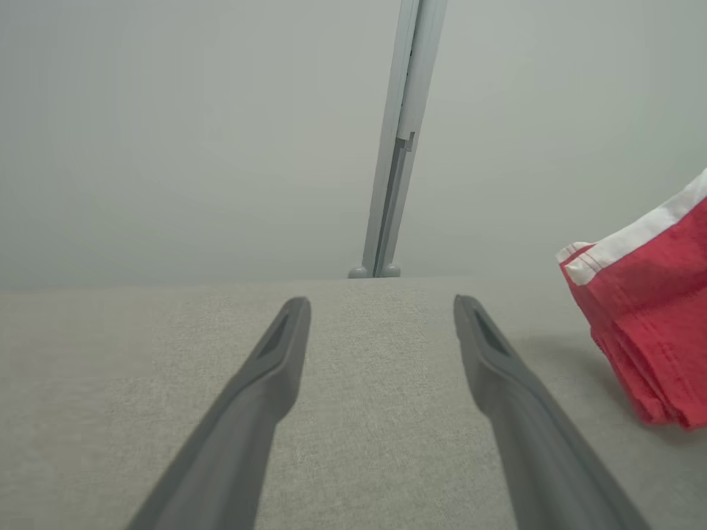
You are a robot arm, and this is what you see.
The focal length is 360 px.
> Estimate how far from the lens pixel (463, 141) is. Round it.
69 centimeters.
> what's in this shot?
A folded red cloth with a white edge sits on a plain greyish surface, with two gripper fingers in front and a metal post behind.
> Determine whether the upright metal post located at (399, 140) is positioned at a distance of less than 50 centimeters from the camera. Reply YES or NO.
NO.
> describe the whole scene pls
Two grey gripper fingers reach in from the bottom over a plain, light greyish-beige surface. Red fabric with a white band is folded at the right edge, partly cut off by the frame. Behind it all is a pale wall or panel with a slim metal post standing in front.
> Along the viewing direction, how far away is the point located at (689, 332)? Round it.
23 centimeters.
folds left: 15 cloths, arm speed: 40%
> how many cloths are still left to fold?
There are 15 cloths left to fold.
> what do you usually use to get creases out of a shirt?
An iron or a steamer.
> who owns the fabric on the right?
Can't tell from a photo.
